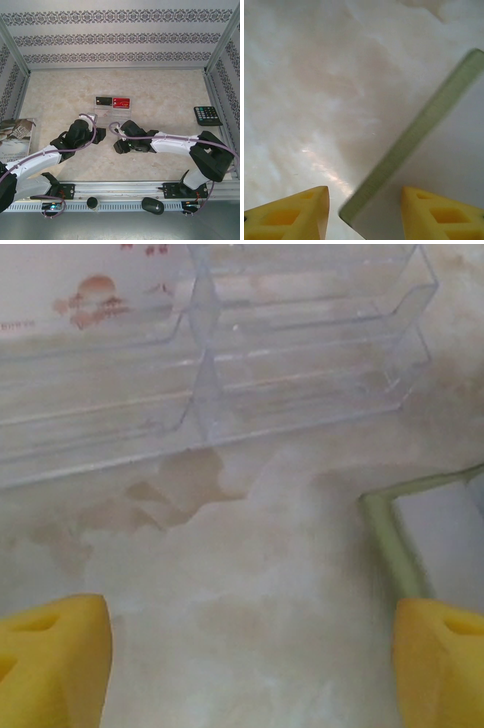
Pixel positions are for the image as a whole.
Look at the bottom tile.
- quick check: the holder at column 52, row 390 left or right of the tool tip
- left
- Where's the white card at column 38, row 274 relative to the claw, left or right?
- left
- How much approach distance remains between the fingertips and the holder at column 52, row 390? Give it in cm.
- 13.2 centimeters
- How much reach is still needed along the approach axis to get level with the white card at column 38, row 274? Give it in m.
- 0.113 meters
